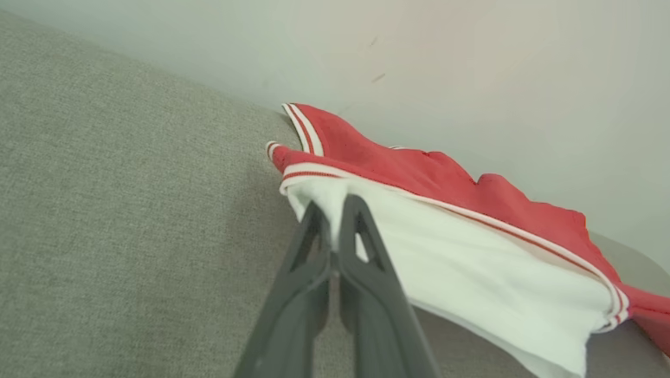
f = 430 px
What's the depth of pixel (382, 81) in this frame?
50.4 cm.
Tell me the distance from the viewpoint to pixel (168, 325).
17.6 cm.
How far does pixel (196, 159) lie from the point of view of this shot?
24.6 cm.
Please tell me the depth of pixel (634, 60) as seen from the camera.
53.1 cm.
